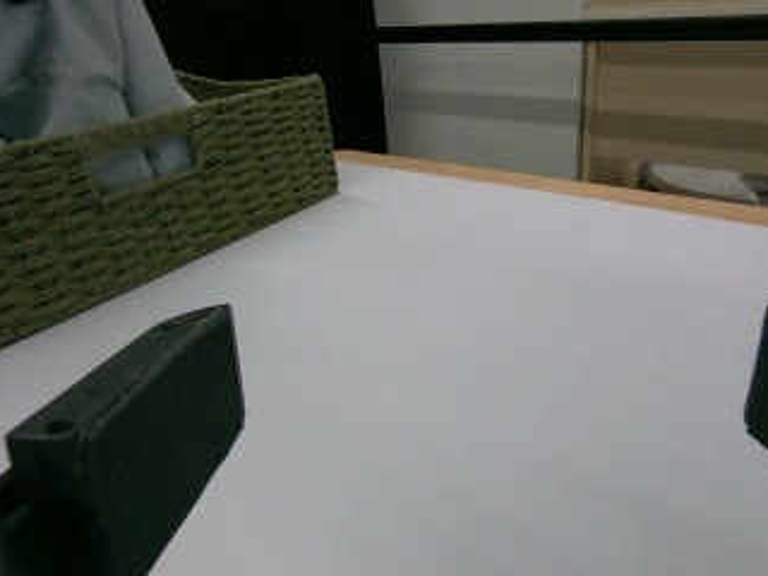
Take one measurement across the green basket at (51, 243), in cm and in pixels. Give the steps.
Actual size ≈ 11.5 cm
Opposite edges: (86, 130), (151, 277)
Apparent size = √((151 − 86)² + (277 − 130)²) = 161 px
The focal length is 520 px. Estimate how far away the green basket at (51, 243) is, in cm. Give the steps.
Distance = focal length × actual size ÷ apparent size = 520 × 11.5 ÷ 161 = 37.1 cm
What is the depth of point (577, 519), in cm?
20.4
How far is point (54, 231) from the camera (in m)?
0.352
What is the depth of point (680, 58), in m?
1.307
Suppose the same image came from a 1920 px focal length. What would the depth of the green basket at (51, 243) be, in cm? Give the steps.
Distance = focal length × actual size ÷ apparent size = 1920 × 11.5 ÷ 161 = 137.1 cm
